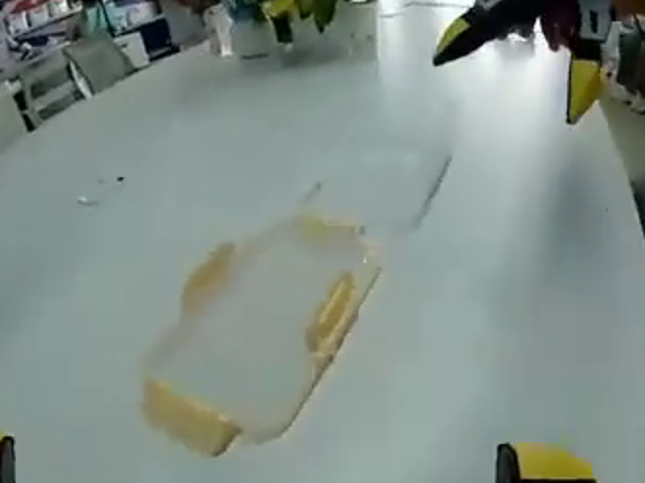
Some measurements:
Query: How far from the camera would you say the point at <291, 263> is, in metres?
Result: Maybe 0.315 metres.
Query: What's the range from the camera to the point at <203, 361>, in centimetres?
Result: It's roughly 24.9 centimetres from the lens.
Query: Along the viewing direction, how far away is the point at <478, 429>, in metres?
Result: Roughly 0.194 metres from the viewpoint.
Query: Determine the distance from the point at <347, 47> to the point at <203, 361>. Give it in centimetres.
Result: Roughly 76.5 centimetres in a straight line.
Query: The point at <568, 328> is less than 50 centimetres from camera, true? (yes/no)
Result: Yes
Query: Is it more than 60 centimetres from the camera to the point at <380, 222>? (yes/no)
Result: No
